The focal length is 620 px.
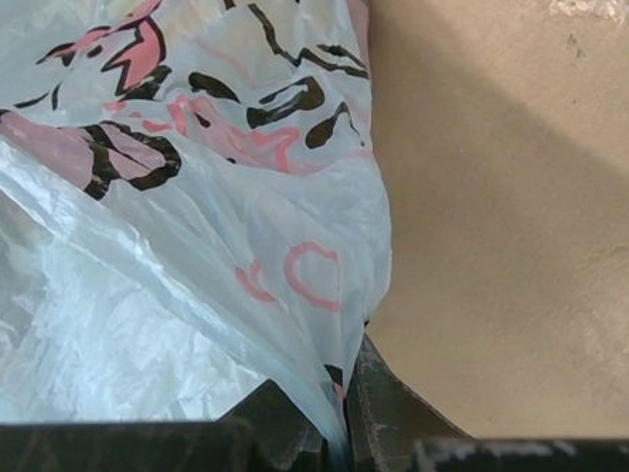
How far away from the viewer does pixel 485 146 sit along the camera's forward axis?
0.26 metres

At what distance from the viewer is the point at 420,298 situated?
29.3 cm

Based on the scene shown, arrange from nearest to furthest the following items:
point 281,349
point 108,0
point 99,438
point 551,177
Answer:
point 99,438, point 281,349, point 551,177, point 108,0

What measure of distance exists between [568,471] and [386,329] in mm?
281

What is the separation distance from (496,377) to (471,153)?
0.10m

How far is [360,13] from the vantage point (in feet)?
0.81

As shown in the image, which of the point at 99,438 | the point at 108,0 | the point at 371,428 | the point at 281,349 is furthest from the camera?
the point at 108,0

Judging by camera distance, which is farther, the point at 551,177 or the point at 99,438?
the point at 551,177

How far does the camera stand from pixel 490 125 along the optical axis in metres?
0.26

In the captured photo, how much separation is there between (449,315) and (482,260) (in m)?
0.03

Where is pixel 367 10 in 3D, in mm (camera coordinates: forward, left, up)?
(256, -22, 94)

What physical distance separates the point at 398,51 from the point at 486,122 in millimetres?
53

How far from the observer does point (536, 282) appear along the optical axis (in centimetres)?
25.5

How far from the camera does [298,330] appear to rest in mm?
110

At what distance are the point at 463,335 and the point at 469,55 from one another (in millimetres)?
124

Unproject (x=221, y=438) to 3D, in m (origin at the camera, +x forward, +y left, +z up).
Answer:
(0.034, 0.005, -0.011)

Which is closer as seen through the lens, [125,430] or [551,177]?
[125,430]

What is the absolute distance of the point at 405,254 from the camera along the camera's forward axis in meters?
0.29

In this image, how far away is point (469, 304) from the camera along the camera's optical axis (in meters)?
0.28

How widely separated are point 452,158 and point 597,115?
6.3 cm

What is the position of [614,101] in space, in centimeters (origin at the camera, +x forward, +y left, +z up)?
(22.3, -11.2, 5.0)

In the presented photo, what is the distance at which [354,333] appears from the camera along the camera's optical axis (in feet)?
0.39
